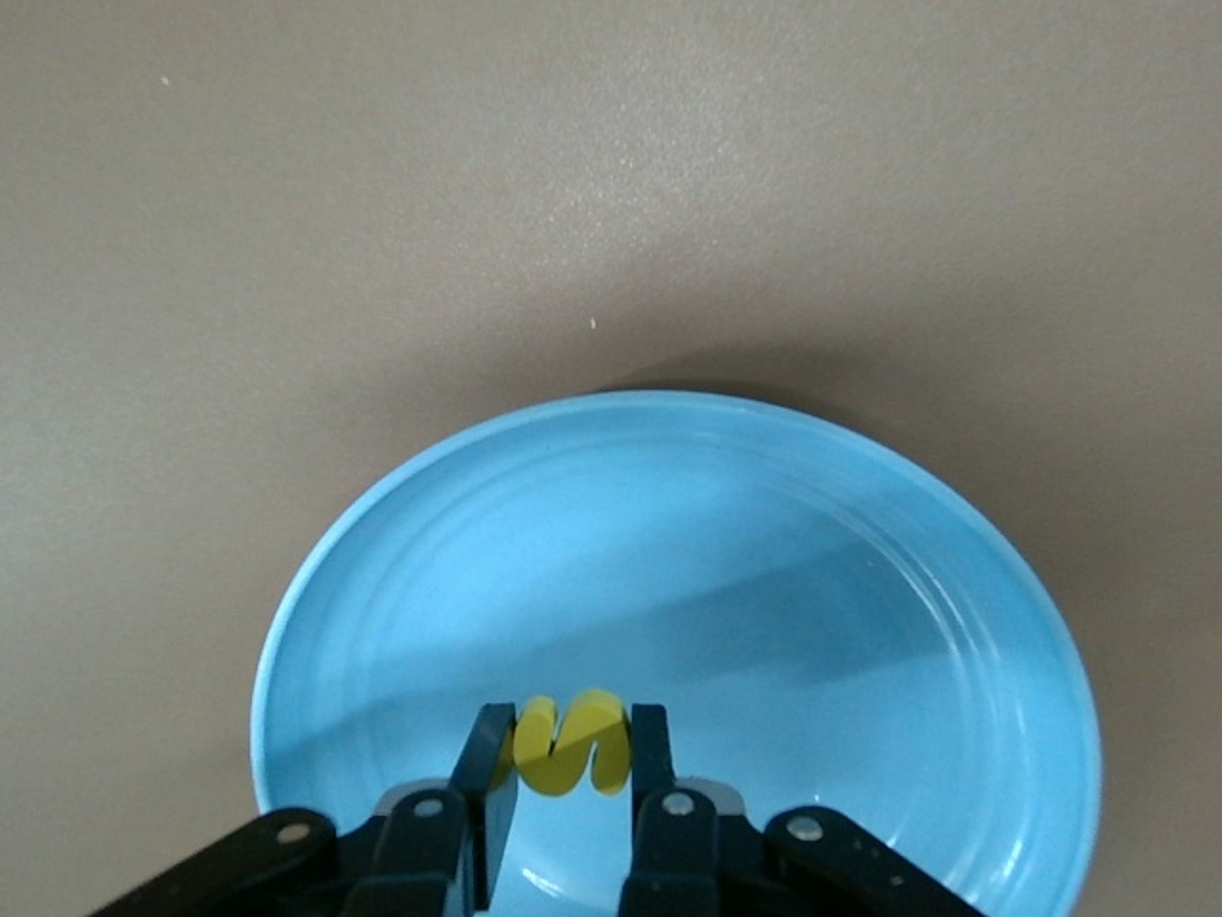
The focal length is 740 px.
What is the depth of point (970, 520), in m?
0.150
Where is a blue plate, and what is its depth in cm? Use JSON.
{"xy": [732, 562], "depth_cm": 17.5}
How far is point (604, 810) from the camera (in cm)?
19.3
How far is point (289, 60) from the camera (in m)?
0.161
